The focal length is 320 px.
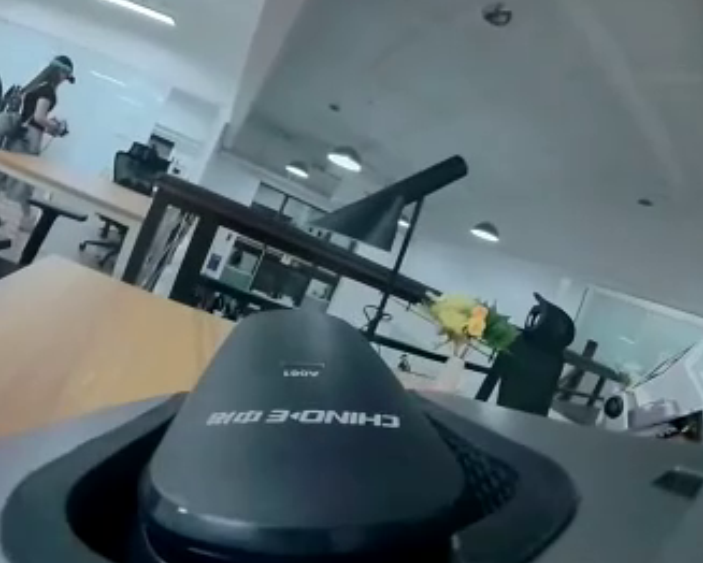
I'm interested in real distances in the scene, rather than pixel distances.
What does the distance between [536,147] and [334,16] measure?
118.34 inches

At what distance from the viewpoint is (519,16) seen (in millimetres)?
2180

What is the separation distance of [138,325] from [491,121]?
4413 millimetres

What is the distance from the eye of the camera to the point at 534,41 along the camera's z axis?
2389 mm

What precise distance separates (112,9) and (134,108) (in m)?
1.672

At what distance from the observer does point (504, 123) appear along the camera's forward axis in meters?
3.688

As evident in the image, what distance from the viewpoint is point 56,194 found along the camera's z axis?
43.75 inches

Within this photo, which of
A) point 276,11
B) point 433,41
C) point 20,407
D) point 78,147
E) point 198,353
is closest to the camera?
point 20,407

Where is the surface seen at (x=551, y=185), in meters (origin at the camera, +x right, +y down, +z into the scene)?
(3.072, -1.350, 4.550)

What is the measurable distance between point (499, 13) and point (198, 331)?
100.80 inches

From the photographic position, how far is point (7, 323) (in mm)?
277

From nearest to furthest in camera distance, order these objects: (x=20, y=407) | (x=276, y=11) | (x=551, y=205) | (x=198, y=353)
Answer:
(x=20, y=407) < (x=198, y=353) < (x=276, y=11) < (x=551, y=205)

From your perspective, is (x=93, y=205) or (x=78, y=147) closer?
(x=93, y=205)

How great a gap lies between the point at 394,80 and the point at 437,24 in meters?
1.056

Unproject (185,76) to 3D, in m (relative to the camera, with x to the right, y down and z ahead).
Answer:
(-2.620, -3.350, 4.169)

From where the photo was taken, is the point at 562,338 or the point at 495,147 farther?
the point at 495,147

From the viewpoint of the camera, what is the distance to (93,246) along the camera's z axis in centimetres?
247.4

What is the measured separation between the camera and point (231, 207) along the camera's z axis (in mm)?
808

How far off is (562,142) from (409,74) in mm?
2080

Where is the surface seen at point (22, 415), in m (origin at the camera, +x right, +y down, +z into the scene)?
(-0.295, 0.141, 0.202)

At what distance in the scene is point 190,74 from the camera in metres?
4.170

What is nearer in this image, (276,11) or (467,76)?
(276,11)

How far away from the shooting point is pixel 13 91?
1.382 metres
